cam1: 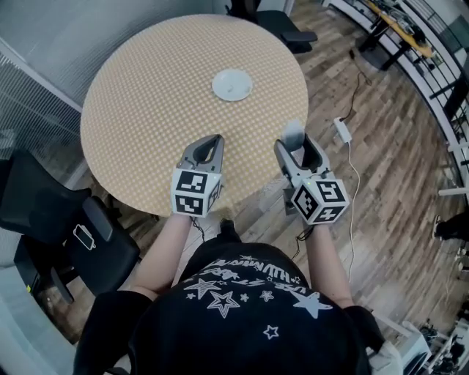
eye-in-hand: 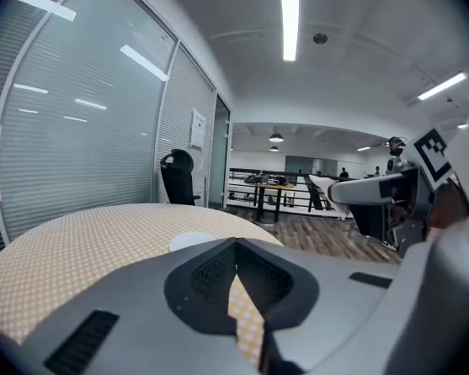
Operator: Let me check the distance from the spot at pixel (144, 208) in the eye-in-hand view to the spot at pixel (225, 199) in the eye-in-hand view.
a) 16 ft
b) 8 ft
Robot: b
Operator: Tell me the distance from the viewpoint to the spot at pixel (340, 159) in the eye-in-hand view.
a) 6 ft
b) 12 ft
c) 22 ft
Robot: b
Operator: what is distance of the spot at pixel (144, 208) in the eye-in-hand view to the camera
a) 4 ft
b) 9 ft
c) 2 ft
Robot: c
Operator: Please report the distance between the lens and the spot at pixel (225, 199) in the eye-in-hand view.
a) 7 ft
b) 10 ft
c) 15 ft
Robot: b
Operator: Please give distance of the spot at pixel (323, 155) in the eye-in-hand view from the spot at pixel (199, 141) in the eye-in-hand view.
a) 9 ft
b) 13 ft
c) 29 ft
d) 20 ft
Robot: b
